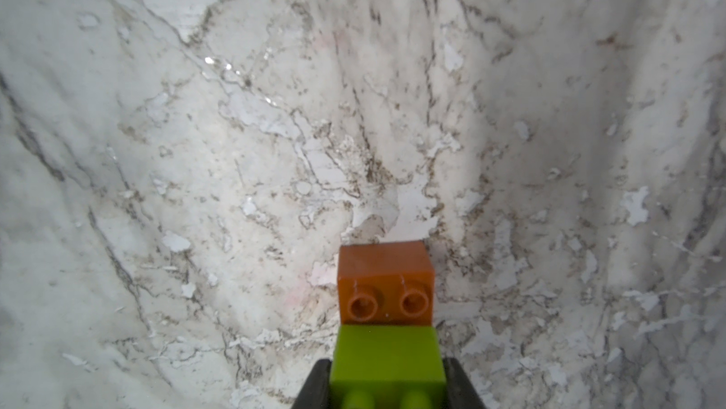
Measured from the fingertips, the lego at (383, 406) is 0.014 metres away.
